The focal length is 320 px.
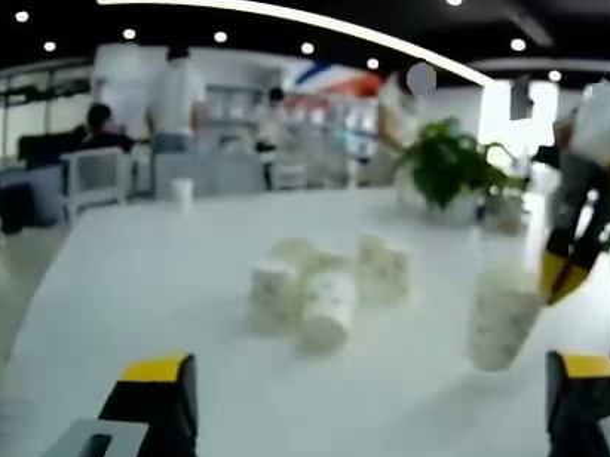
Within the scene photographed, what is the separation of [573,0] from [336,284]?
3843 millimetres

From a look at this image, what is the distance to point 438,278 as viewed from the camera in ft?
1.733

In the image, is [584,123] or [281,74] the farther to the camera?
[281,74]

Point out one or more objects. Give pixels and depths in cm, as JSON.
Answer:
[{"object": "tabletop", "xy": [227, 392], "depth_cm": 27.4}]

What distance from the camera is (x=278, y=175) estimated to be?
303.5cm

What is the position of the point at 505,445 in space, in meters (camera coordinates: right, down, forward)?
(0.160, 0.193, 0.183)

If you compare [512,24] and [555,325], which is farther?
[512,24]

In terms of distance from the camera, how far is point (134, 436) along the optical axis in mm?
199

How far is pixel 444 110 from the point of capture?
16.977 feet

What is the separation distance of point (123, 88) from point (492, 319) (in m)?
5.293

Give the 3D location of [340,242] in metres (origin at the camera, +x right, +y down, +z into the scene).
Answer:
(0.081, 0.032, 0.715)

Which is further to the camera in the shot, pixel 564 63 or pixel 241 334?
pixel 564 63

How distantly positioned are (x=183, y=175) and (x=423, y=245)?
90.2 centimetres

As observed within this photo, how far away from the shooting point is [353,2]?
3287mm

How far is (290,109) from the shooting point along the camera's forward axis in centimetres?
496.1

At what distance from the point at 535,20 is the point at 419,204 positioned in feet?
11.928

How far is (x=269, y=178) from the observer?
305.6 cm

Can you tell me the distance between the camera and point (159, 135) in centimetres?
220.8
